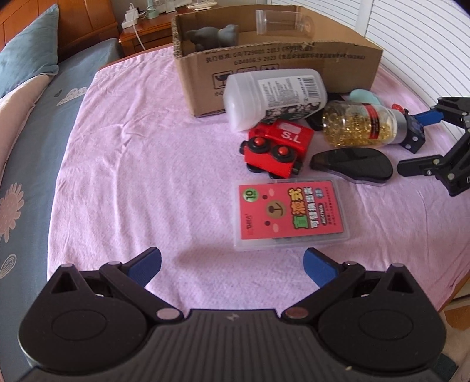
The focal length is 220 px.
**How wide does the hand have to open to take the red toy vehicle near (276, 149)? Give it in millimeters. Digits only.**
47

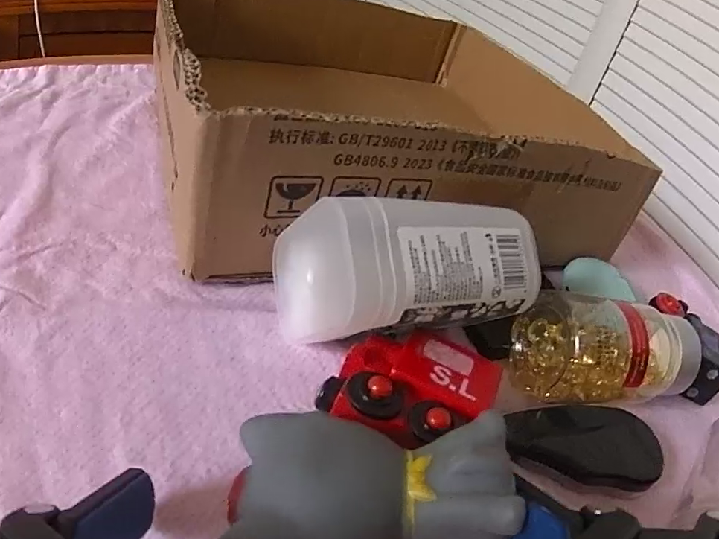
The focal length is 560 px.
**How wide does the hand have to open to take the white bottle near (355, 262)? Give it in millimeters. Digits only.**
40

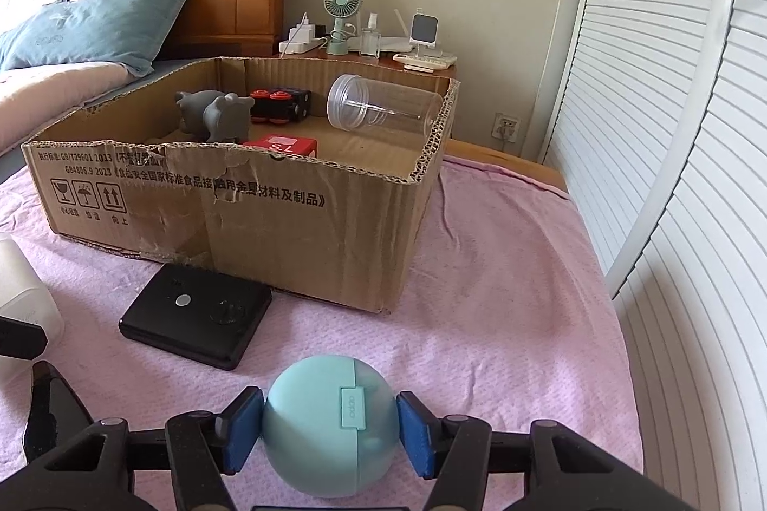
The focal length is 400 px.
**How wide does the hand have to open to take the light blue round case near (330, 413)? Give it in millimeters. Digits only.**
43

